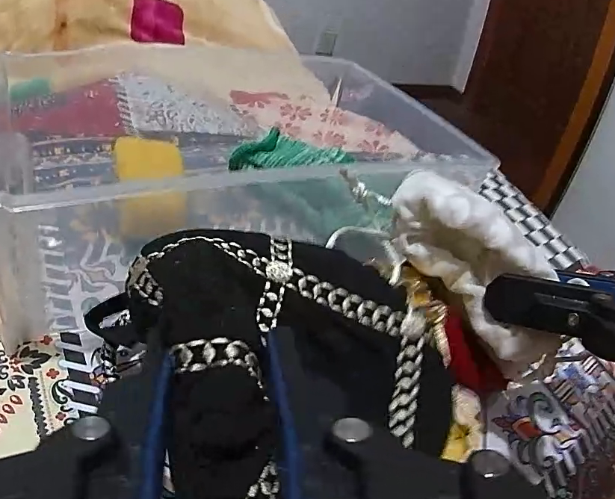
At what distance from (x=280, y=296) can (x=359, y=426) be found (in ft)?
0.20

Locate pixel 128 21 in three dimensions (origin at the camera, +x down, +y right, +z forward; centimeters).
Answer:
(-32.9, -24.5, 56.2)

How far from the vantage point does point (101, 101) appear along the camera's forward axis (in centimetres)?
26.0

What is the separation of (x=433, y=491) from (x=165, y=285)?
0.288ft

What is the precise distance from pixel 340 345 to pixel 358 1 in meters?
1.84

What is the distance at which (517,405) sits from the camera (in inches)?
8.02

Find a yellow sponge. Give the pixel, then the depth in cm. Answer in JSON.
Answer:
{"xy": [149, 159], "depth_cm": 22.6}

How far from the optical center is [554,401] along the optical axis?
210mm

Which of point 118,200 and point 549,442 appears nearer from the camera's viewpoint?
point 118,200

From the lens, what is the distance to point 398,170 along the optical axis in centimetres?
19.8

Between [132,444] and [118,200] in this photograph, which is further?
[118,200]

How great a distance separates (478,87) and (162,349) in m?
2.36

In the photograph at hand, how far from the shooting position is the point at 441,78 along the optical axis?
2.19m

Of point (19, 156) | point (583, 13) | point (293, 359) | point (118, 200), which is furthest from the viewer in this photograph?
point (583, 13)

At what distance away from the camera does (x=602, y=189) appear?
1110mm

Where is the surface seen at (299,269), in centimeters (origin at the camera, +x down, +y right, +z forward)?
(0.6, -0.2, 14.3)

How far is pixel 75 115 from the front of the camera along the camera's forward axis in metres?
0.26

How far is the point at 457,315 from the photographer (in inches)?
7.01

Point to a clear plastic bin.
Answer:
[44,208]

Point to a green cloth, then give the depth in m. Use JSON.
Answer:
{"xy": [298, 152], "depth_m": 0.287}
